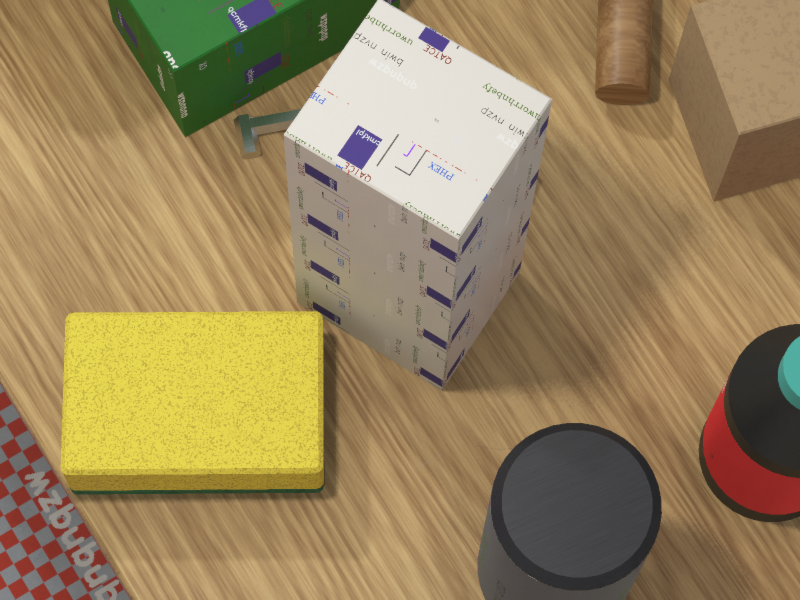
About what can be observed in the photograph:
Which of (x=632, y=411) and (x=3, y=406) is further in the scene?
(x=3, y=406)

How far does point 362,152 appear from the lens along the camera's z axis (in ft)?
2.97

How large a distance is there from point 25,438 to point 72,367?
783 millimetres

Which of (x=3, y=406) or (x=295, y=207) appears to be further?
(x=3, y=406)

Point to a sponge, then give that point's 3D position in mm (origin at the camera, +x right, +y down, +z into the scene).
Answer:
(193, 402), at (-87, 43, 1044)

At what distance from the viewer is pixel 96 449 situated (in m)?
1.04

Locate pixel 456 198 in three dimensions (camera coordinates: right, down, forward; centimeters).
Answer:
(2.1, -3.7, 90.1)

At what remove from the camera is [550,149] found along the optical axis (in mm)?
1123

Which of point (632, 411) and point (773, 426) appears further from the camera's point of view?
point (632, 411)

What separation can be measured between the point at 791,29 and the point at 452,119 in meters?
0.21

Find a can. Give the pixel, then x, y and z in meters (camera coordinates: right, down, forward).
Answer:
[569, 517], at (0.065, 0.083, 0.944)

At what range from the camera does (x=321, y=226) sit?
97.9 centimetres

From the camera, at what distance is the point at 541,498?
94.7 centimetres

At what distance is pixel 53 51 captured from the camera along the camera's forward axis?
3.721ft

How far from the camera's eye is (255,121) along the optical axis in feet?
3.66

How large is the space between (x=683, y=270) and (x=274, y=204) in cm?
18.6

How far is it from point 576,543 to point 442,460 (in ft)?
0.48

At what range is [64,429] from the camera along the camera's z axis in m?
1.04

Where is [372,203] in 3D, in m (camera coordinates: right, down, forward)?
(-0.010, -0.036, 0.918)
